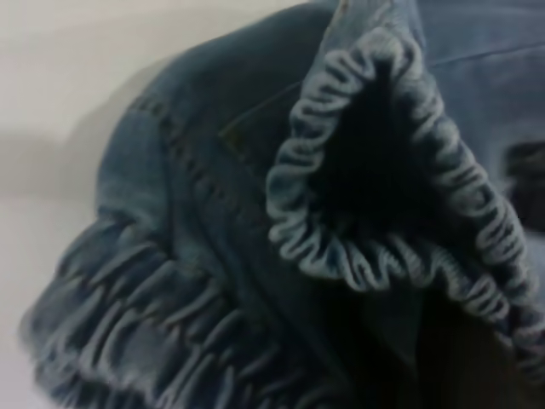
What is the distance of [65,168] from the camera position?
0.741 ft

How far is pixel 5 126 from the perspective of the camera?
214 millimetres

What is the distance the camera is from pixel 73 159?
0.227m

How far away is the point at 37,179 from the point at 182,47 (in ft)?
0.295

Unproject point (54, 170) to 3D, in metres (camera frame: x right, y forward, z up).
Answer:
(-0.095, 0.224, 0.017)

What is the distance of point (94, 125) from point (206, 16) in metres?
0.077

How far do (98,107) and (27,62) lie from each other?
0.105 feet

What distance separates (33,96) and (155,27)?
0.207 feet

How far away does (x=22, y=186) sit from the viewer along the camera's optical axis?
0.218 m

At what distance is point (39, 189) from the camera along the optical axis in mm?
221

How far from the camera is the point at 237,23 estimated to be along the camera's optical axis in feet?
0.865

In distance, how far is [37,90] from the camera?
219mm

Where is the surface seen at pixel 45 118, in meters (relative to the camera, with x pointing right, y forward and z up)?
(-0.098, 0.221, 0.039)

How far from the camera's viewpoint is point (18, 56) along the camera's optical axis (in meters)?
0.215

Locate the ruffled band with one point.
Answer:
(383,213)
